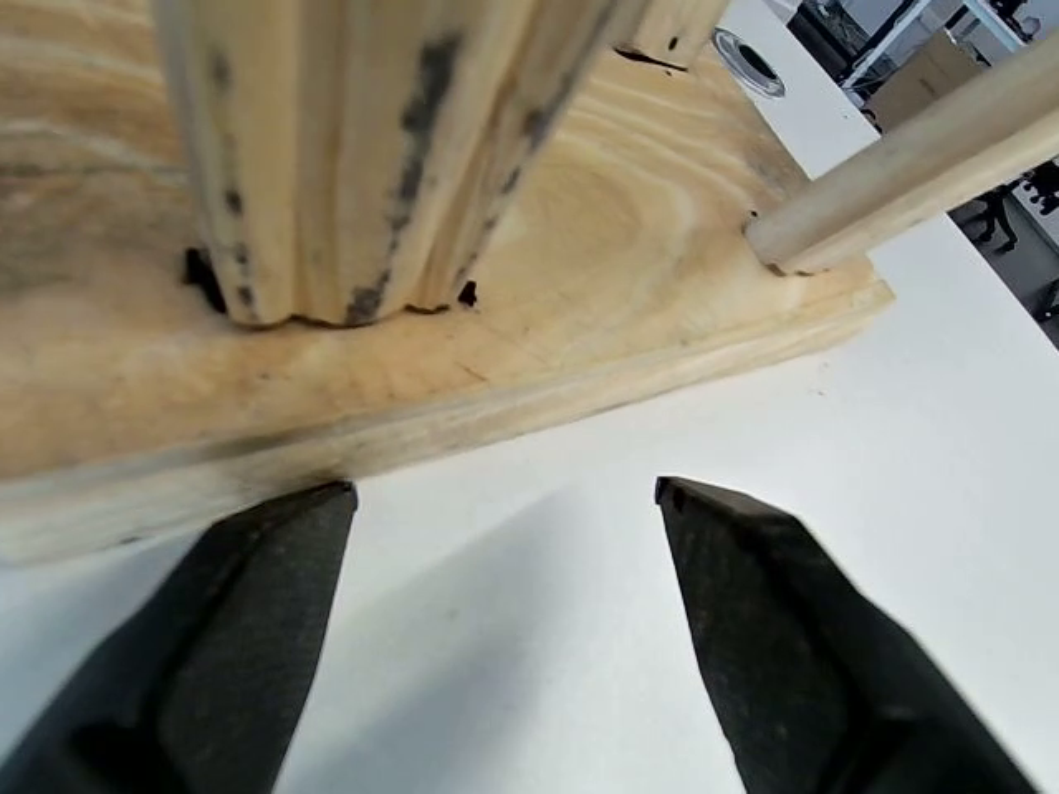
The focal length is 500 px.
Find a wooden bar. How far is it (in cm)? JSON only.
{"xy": [950, 139], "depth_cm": 12.9}
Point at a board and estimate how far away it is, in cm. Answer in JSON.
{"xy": [156, 417], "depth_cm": 7.3}
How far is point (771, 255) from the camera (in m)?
0.167
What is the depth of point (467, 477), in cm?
11.9
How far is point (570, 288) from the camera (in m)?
0.121
